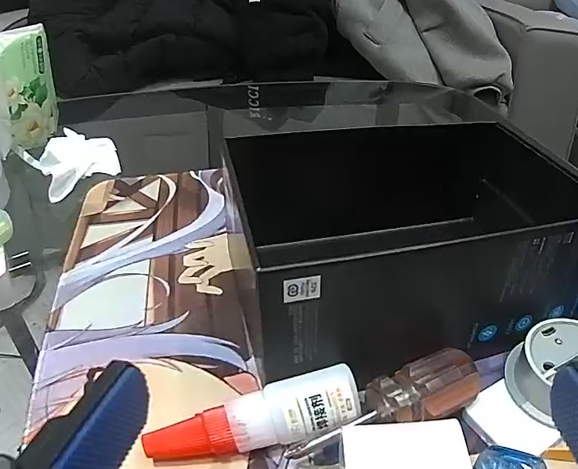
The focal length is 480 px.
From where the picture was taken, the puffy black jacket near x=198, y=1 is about 873 millimeters away.
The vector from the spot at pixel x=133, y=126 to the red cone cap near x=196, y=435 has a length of 388 millimeters.
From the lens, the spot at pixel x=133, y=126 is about 482 millimeters away.
